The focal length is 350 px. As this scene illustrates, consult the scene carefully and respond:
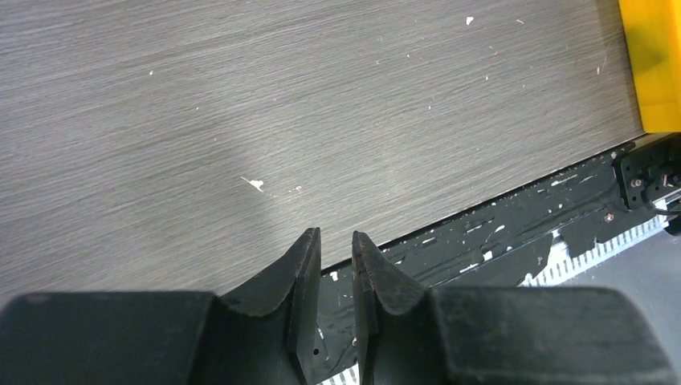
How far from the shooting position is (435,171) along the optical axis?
1.201 feet

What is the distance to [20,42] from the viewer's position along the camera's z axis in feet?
0.87

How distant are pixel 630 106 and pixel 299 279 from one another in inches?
20.66

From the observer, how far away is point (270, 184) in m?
0.32

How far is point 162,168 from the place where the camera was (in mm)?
297

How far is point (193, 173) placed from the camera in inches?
11.97

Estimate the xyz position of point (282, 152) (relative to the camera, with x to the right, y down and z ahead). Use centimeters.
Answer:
(-5.4, -3.9, 32.3)

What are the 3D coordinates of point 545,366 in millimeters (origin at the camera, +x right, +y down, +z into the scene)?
(18, 15, 30)

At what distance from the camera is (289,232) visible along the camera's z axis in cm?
33.0

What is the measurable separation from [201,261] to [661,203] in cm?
56.7

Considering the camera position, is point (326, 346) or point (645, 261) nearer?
point (326, 346)

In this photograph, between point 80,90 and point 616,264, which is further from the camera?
point 616,264

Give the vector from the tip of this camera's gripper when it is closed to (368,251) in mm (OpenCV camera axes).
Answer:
(11, 1, -36)

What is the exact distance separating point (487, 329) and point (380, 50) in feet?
1.14

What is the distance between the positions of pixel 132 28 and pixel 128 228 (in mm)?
167

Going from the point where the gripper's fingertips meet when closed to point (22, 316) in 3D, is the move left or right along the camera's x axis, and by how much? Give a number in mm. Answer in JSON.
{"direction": "left", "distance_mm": 28}

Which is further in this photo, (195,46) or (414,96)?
(414,96)

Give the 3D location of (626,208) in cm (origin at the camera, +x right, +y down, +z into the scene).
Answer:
(36.5, 1.8, 43.7)

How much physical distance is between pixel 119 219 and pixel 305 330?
0.27 meters

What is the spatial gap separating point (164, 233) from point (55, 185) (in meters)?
0.09

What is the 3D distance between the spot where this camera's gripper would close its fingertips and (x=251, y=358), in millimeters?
100

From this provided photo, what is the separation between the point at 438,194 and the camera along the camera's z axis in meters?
0.37

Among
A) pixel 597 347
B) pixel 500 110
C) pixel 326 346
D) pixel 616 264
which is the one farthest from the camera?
pixel 616 264

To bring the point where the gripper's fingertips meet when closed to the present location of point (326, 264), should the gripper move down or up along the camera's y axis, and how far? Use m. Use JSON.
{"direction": "down", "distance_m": 0.051}

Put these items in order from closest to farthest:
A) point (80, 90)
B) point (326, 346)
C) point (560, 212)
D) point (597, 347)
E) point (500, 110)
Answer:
1. point (597, 347)
2. point (80, 90)
3. point (326, 346)
4. point (500, 110)
5. point (560, 212)

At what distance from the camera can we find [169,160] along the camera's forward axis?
0.30 metres

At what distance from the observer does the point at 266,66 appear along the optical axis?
1.029 feet
